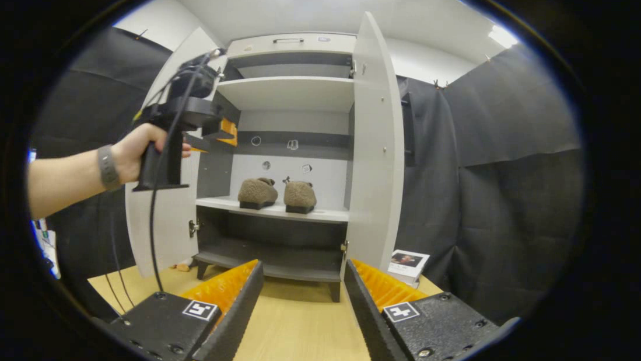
[request] What's nearer the camera in this picture, the spot at 402,169 or the spot at 365,176?
[reply] spot at 402,169
[request] Tell me the distance from the viewpoint to the spot at 402,127. Measure in inches. Number only.
[reply] 8.9
[request] Not the pixel distance, the real one: how far is the spot at 288,192 from the spot at 402,127, in inches? Number only.
[reply] 11.6
[request] Depth estimate for the spot at 185,168, please. Measure in inches. Number only.
[reply] 16.4
